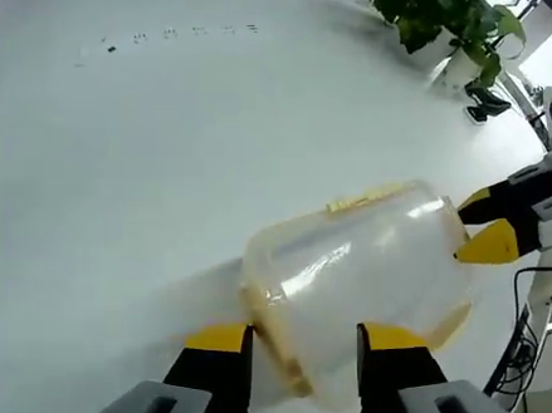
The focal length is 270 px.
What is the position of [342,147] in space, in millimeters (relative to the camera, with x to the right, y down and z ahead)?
(71, -64, 278)

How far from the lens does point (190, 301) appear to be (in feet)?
0.56

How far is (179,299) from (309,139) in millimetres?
194

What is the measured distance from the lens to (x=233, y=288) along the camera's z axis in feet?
0.61

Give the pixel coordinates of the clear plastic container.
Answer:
(351, 268)

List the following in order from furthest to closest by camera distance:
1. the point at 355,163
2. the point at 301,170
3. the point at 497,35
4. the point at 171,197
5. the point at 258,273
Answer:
the point at 497,35, the point at 355,163, the point at 301,170, the point at 171,197, the point at 258,273

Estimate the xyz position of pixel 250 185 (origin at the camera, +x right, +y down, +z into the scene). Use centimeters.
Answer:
(-2.1, -1.8, 22.5)

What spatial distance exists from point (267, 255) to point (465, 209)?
18.7 centimetres

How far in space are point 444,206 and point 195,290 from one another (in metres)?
0.20

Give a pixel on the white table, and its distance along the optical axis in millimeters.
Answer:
(112, 136), 202 millimeters

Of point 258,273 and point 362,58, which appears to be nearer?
point 258,273

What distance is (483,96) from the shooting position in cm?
52.3

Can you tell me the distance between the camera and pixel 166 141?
21.7 centimetres

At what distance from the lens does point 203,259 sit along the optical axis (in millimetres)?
187

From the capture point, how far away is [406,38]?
42.3cm

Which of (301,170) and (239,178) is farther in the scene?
(301,170)

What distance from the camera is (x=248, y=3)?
37.6 cm

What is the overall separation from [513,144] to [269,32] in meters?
0.76

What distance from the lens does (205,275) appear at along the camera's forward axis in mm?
183
